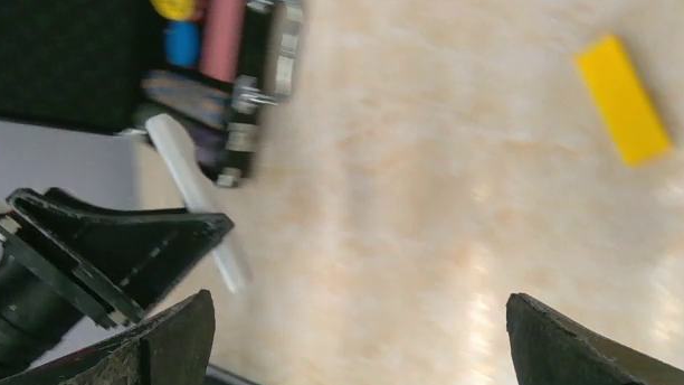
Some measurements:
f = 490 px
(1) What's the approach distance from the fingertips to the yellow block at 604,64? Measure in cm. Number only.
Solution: 17.8
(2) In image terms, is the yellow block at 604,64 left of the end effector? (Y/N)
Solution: N
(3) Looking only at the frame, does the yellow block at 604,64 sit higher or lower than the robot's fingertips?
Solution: higher
